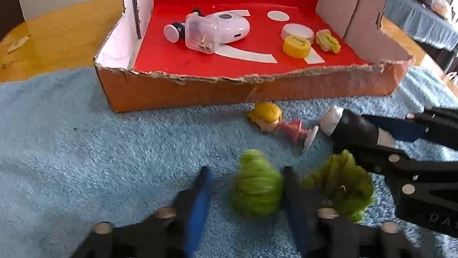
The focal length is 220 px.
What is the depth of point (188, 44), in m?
0.197
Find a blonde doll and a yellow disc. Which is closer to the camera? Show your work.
Blonde doll: pixel (277, 122), depth ≈ 14.7 cm
Yellow disc: pixel (296, 47), depth ≈ 21.1 cm
Compare the depths: 14.7 < 21.1
Closer: blonde doll
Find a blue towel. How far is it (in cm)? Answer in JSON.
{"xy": [68, 154], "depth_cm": 11.6}
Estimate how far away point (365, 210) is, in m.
0.122
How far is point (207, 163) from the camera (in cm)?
13.3
